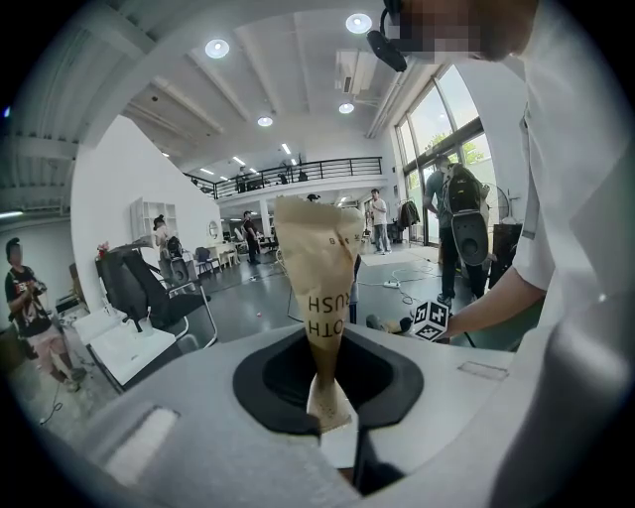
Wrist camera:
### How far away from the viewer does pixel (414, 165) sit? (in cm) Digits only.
401.4

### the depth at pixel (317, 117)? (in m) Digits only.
5.057

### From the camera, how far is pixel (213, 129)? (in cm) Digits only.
447.8

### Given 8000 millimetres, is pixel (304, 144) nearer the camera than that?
Yes.

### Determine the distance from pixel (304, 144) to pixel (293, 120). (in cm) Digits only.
119.7

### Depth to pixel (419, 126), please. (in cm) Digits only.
323.6

